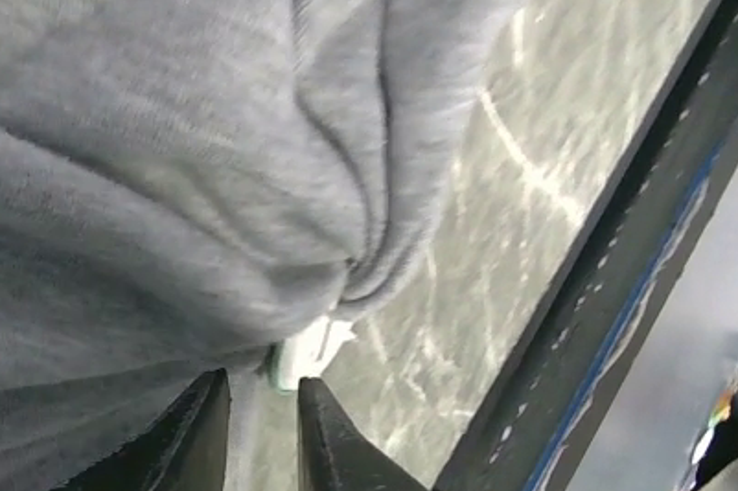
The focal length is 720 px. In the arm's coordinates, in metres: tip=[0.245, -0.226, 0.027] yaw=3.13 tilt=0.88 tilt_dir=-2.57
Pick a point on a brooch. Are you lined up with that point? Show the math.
Brooch: pixel (313, 353)
Where the gripper would land if lowered vertically: (230, 374)
Gap right in the picture ~ 0.022 m
Gap up in the picture ~ -0.002 m
Picture right, in the arm's axes = (cos(yaw), sin(yaw)) = (cos(3.13), sin(3.13)) = (-1.000, 0.012)
Picture up, in the arm's axes = (-sin(yaw), cos(yaw)) = (-0.012, -1.000)
Move = gap right * picture right + gap up * picture up = 0.022 * (-1.000, 0.012) + (-0.002) * (-0.012, -1.000) = (-0.022, 0.002) m
Goal = tip + move = (0.245, -0.226) + (-0.022, 0.002) = (0.223, -0.224) m
Length of the move = sqrt((-0.022)**2 + 0.002**2) = 0.022 m
Lined up (within 0.02 m)? 0.022 >= 0.02, so no
